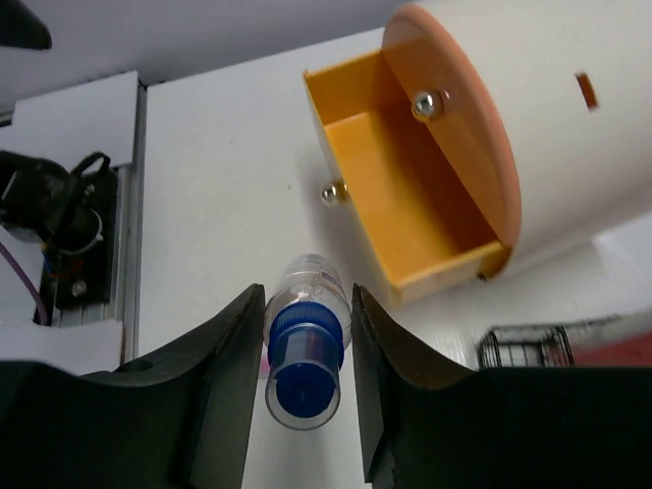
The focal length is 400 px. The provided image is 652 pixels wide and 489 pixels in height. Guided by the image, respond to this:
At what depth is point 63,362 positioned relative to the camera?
1.560 ft

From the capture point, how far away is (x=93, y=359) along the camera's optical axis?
47.1 cm

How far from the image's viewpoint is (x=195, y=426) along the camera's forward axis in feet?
0.217

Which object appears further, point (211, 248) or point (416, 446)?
point (211, 248)

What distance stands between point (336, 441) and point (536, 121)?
33.5cm

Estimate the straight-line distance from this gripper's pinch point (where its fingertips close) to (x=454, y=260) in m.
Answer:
0.160

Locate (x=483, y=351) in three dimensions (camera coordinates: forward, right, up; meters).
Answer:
(0.407, 0.161, -0.104)

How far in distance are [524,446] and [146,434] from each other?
0.158 feet

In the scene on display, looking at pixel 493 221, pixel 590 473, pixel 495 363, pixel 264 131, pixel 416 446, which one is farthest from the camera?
pixel 264 131

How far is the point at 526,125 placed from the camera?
0.232 meters

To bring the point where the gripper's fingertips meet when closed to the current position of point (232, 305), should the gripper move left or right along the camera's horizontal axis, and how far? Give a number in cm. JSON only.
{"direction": "left", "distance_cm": 2.2}

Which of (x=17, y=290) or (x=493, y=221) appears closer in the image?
(x=493, y=221)

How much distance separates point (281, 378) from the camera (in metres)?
0.102

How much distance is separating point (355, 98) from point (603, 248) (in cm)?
31.5

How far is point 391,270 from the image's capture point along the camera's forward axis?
14.05 inches

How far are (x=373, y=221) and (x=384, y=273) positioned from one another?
107 mm

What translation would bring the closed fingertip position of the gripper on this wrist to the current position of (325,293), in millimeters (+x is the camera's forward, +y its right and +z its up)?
(-8, 6, 1)

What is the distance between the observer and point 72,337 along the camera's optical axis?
1.596ft

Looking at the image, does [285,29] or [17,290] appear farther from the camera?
[285,29]

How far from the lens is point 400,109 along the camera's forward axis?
418mm

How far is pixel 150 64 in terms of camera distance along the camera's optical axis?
0.656m

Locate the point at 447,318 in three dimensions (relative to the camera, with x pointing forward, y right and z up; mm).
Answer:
(430, 131, -73)

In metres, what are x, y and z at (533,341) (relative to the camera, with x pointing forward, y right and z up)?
(0.404, 0.211, -0.093)

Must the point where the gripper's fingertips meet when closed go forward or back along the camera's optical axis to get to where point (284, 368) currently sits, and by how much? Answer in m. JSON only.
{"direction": "back", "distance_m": 0.048}

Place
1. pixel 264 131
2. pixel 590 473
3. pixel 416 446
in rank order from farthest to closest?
pixel 264 131 → pixel 416 446 → pixel 590 473

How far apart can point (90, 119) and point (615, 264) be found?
2.471 feet

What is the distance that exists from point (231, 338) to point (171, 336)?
1.375 ft
